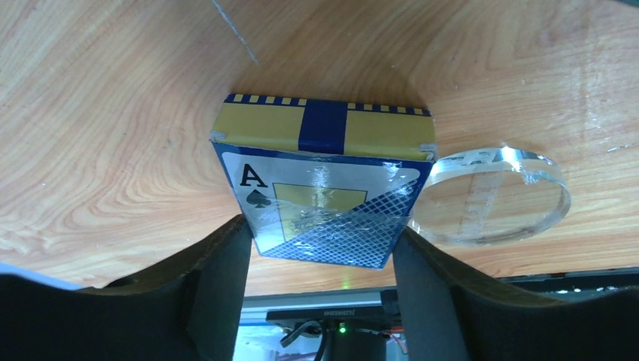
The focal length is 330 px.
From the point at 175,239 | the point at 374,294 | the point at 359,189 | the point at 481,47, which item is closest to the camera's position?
the point at 481,47

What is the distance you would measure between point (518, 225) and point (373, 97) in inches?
3.82

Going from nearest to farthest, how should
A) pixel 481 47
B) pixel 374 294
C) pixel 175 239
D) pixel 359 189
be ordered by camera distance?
pixel 481 47
pixel 359 189
pixel 175 239
pixel 374 294

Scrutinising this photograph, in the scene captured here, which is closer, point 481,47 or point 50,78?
point 481,47

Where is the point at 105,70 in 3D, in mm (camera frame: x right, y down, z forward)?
(-70, -36, 102)

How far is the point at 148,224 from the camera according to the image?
0.657 ft

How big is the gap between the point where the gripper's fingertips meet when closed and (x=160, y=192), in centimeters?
8.6

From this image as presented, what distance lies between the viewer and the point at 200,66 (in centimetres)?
9.8

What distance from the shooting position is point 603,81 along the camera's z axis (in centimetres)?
8.8

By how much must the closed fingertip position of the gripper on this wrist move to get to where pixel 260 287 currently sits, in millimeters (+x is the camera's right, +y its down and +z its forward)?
(-58, 75, 143)

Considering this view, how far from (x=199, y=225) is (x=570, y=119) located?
0.603ft

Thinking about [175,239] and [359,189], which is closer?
[359,189]

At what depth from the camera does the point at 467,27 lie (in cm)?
7.9

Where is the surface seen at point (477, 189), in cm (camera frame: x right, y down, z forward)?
(6.1, 0.2, 12.9)

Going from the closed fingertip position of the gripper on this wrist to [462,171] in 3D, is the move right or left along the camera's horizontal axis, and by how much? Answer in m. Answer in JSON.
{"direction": "right", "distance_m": 0.052}

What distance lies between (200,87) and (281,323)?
32.4cm

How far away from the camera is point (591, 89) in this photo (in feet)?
0.295

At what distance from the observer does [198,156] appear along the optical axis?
13.6 centimetres

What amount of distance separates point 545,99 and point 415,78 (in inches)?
1.54

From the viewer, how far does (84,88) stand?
0.110 m

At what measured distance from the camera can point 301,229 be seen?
131mm

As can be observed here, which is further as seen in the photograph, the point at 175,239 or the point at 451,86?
the point at 175,239

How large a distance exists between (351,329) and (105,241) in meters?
0.223

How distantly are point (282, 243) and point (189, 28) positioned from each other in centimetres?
9.0

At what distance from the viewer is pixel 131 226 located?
20.6 centimetres

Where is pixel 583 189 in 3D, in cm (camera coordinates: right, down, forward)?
(10.3, 0.2, 12.8)

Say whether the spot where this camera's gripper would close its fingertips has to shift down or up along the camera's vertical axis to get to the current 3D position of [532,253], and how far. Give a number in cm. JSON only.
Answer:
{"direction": "down", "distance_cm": 2.1}
